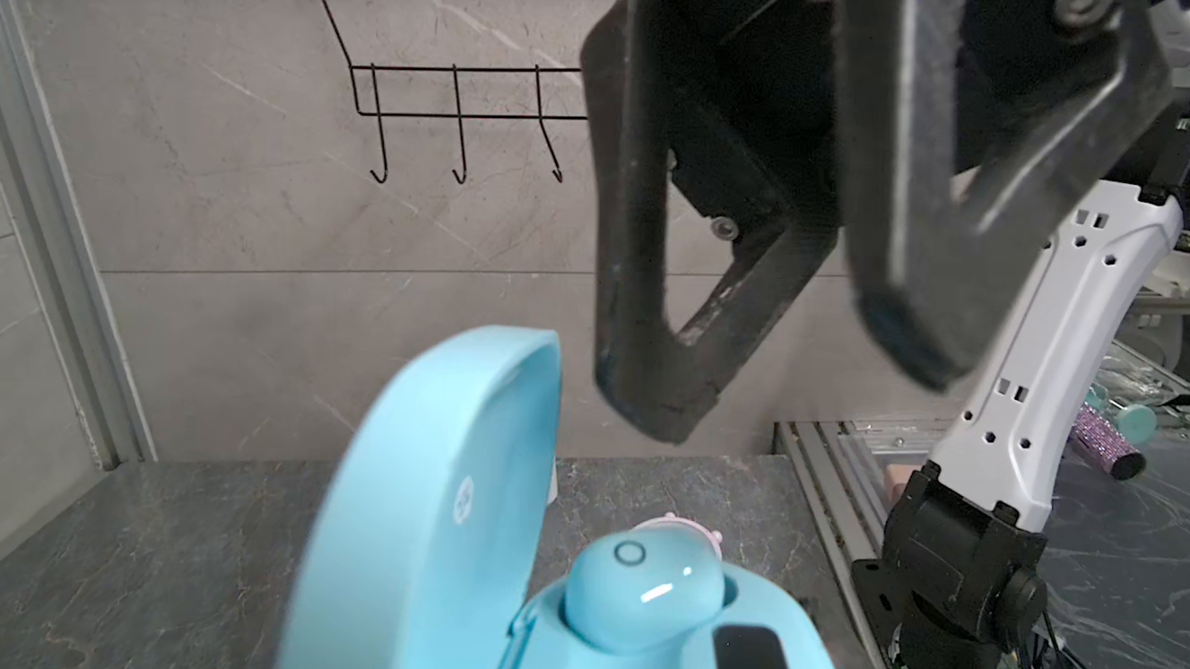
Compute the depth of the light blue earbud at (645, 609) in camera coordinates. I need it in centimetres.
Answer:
7 centimetres
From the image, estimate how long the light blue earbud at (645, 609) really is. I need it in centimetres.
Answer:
2 centimetres
